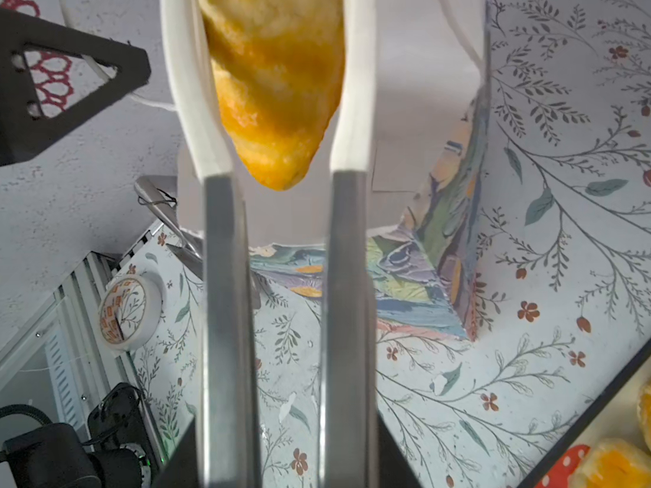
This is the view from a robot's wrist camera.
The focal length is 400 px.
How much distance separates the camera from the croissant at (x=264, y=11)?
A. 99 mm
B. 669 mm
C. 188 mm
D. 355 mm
A
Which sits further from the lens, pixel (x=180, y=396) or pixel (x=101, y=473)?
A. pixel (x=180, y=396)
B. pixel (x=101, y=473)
A
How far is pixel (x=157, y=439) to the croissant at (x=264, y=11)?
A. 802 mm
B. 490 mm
B
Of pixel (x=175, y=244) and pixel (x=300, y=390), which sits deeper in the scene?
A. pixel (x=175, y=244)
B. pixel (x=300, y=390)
A
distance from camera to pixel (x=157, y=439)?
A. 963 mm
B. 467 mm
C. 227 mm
B
